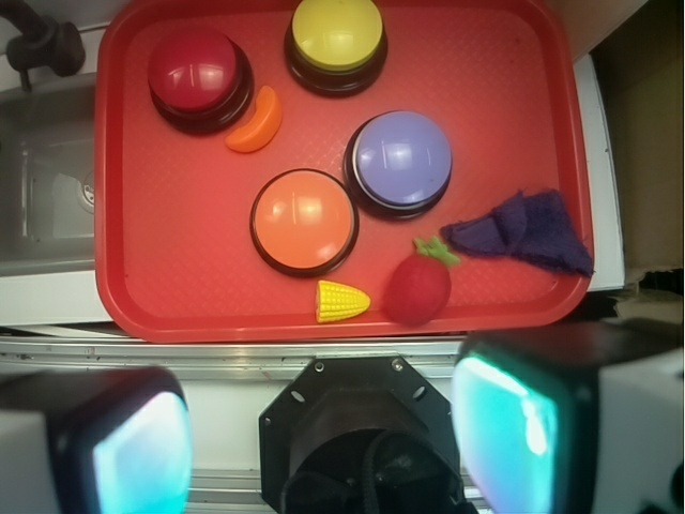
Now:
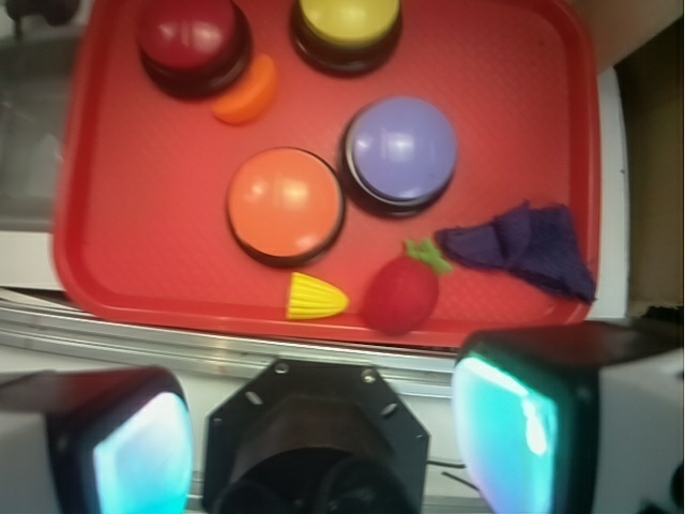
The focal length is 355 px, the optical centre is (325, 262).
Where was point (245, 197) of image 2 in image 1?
[267, 218]
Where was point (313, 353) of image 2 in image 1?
[343, 351]
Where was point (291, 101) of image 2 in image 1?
[296, 125]
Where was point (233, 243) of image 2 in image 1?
[261, 261]
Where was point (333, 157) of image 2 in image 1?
[340, 173]
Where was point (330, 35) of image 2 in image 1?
[323, 63]
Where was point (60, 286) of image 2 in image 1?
[107, 317]
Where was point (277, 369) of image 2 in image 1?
[316, 368]
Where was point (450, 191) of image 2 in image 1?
[449, 189]
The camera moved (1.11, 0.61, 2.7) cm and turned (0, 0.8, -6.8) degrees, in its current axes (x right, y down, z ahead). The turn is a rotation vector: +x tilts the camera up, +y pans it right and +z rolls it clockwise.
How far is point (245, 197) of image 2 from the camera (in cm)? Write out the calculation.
Same point in image 1: (267, 218)
Lens distortion: small
Without the rotation = (267, 218) rotated by (0, -0.8, 6.8) degrees = (268, 211)
Disparity in x = 268 - 245 = 23 px
Pixels from centre = 268 - 325 = -57 px
Depth = (focal length * move right - pixels from centre * move ahead) / disparity = (355 * 1.11 - (-57) * 2.7) / 23 = (394.05 - (-153.9)) / 23 = 547.95 / 23 = 23.8 cm
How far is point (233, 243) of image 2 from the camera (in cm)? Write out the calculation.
Same point in image 1: (261, 261)
Lens distortion: small
Without the rotation = (261, 261) rotated by (0, -0.8, 6.8) degrees = (256, 253)
Disparity in x = 256 - 233 = 23 px
Pixels from centre = 256 - 325 = -69 px
Depth = (focal length * move right - pixels from centre * move ahead) / disparity = (355 * 1.11 - (-69) * 2.7) / 23 = (394.05 - (-186.3)) / 23 = 580.35 / 23 = 25.2 cm
